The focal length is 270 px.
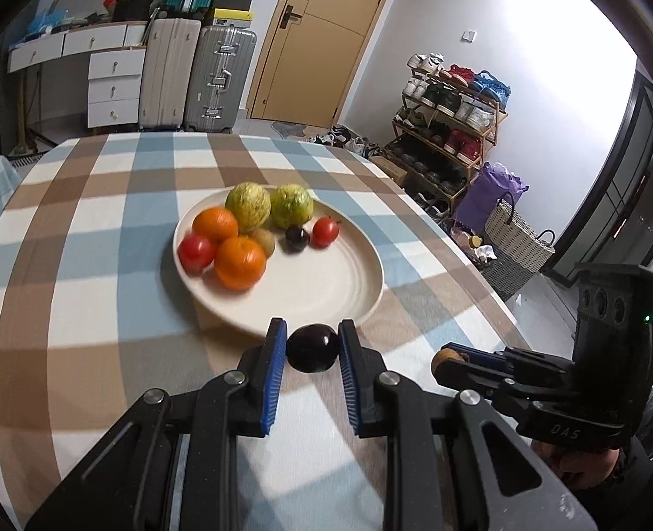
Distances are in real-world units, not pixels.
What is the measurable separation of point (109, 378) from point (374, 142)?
2937 millimetres

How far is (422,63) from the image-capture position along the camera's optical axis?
5.121 feet

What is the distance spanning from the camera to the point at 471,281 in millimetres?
407

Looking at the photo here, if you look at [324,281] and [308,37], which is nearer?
[324,281]

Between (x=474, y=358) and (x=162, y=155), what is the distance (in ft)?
1.565

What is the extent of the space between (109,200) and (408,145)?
6.959ft

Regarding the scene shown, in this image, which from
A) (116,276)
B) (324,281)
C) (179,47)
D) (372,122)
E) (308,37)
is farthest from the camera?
(372,122)

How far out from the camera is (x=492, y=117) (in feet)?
4.279

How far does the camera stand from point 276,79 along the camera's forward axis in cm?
222.2

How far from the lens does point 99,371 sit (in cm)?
12.8

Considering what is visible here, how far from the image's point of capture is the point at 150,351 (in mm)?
162

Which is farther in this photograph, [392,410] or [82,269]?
[82,269]

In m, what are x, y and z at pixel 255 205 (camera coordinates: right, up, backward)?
(-0.074, 0.064, -0.272)

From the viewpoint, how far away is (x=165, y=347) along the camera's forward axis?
170mm

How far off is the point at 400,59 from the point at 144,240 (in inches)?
118.25

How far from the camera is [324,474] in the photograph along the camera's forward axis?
0.479ft

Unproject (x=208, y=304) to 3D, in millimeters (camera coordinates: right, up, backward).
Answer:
(-88, -29, -186)

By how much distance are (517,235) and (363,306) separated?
1130 millimetres

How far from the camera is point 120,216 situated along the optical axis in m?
0.229

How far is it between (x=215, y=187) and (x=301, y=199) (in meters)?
0.131

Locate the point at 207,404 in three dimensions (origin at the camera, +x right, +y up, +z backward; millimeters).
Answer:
(-33, -39, -62)

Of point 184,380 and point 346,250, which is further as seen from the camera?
point 346,250

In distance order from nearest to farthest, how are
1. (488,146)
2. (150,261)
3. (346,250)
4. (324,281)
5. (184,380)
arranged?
(184,380), (150,261), (324,281), (346,250), (488,146)
